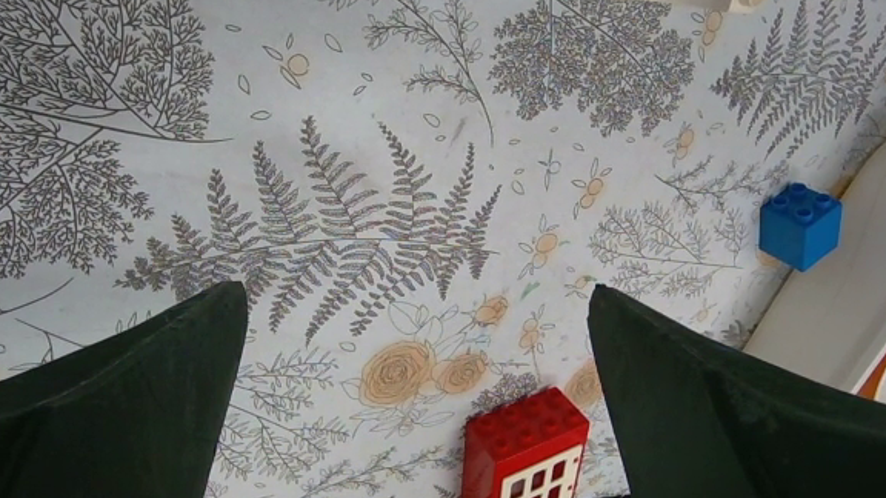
Given the blue block @ 799,219 and the red block @ 522,464, the object that is smaller in reality is the blue block.
The blue block @ 799,219 is the target; the vertical direction the red block @ 522,464 needs to travel in the image is up.
To reach the blue block @ 799,219, the red block @ 522,464 would have to move horizontally in the image, toward the right.
